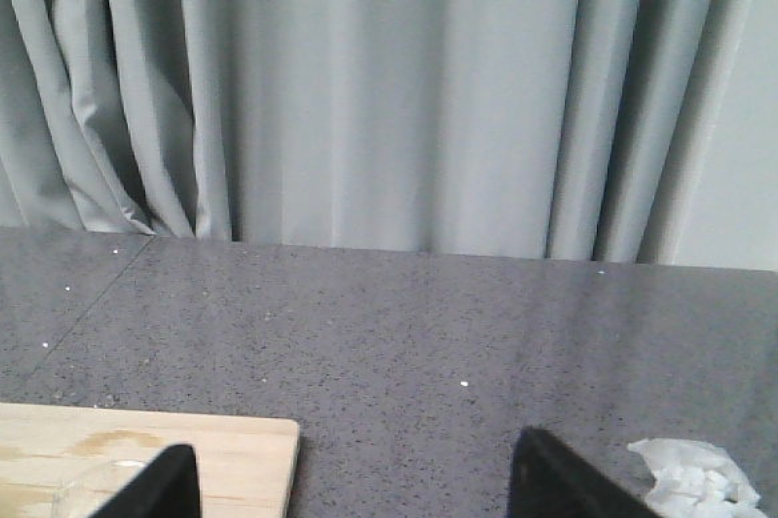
Measure the gap from the fingertips to the tissue.
A: 34cm B: 16cm
A: 34cm
